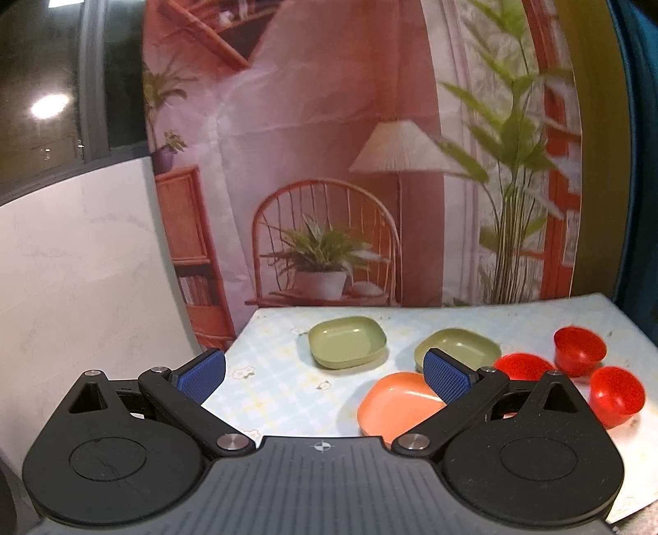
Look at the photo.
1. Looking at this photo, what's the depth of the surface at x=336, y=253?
About 82.5 cm
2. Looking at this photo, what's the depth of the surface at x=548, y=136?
About 53.5 cm
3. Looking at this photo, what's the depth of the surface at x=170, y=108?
About 75.5 cm
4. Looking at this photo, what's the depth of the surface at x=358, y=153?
About 69.7 cm
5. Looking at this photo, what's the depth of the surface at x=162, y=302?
About 110.4 cm
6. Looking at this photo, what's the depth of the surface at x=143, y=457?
About 4.7 cm
